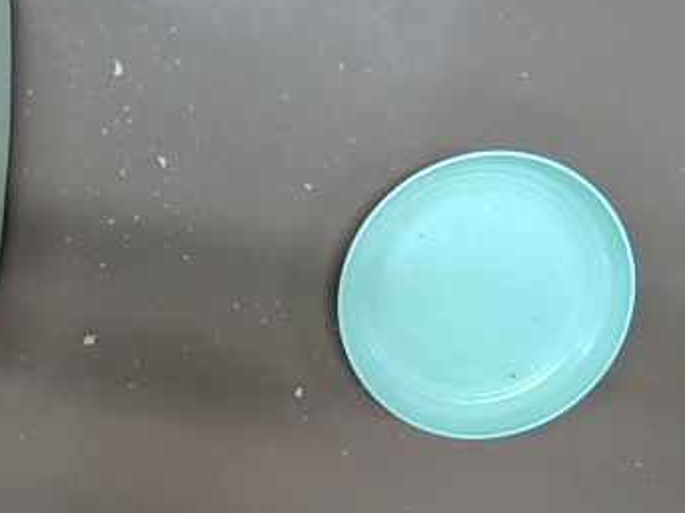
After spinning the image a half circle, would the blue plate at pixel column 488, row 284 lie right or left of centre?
left
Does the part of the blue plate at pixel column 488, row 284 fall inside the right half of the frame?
yes
